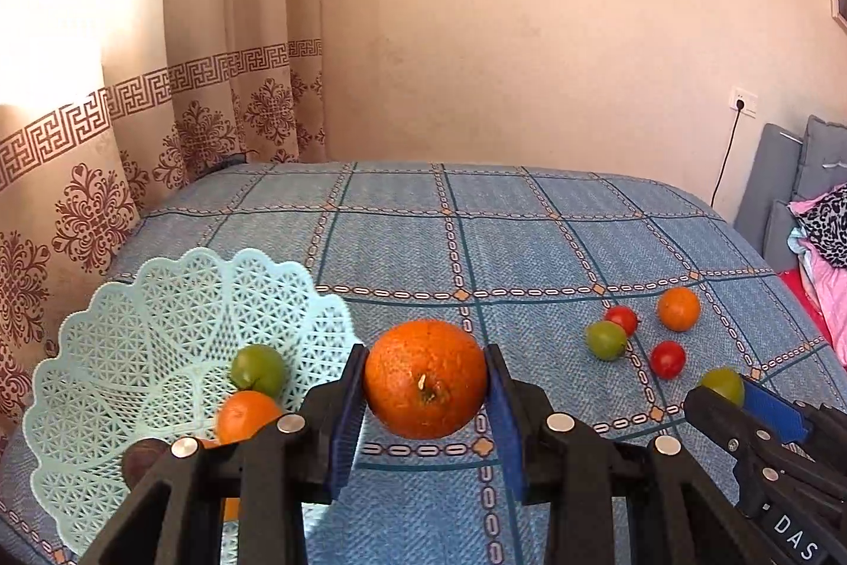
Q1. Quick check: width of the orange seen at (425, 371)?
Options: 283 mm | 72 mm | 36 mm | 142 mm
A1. 36 mm

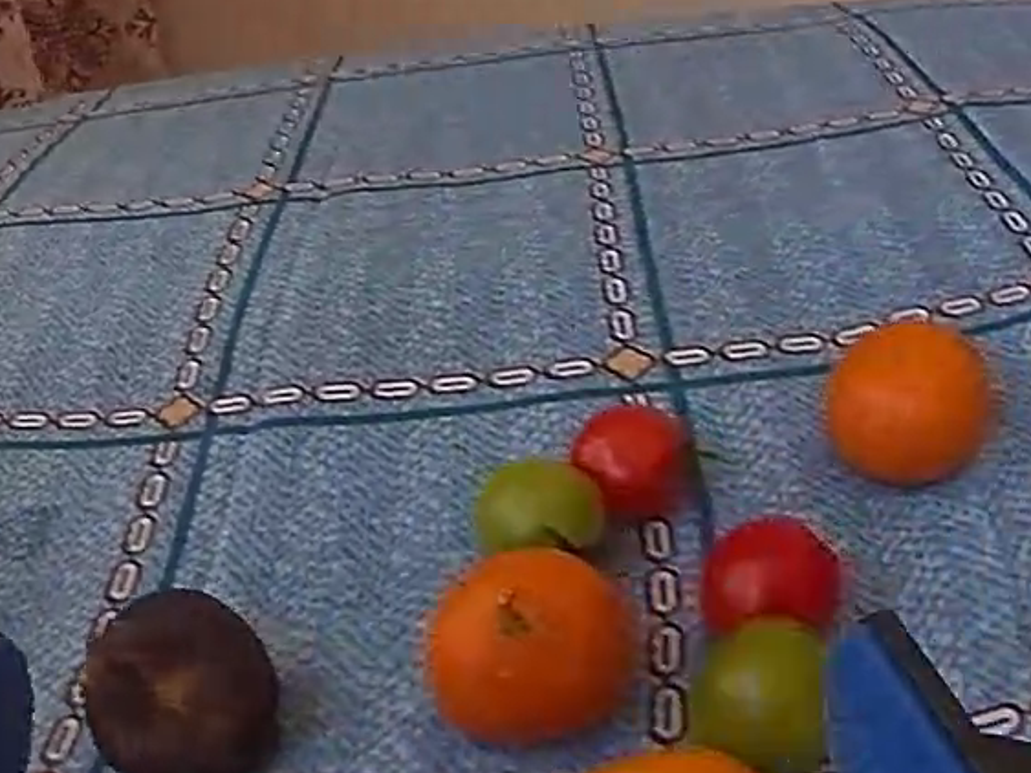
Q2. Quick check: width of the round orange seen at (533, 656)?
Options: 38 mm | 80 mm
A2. 38 mm

